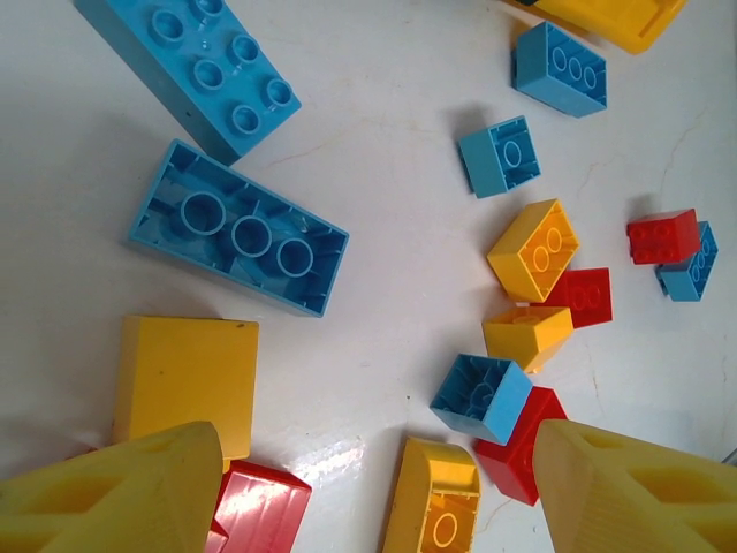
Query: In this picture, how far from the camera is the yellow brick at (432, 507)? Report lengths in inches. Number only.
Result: 7.1
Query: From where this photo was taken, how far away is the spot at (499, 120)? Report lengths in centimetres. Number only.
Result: 25.0
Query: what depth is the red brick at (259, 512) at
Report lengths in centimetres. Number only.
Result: 14.4
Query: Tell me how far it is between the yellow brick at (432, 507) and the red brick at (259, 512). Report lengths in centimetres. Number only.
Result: 7.3
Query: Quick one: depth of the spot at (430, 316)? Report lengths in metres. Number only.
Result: 0.212
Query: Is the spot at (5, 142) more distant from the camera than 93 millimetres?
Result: Yes.
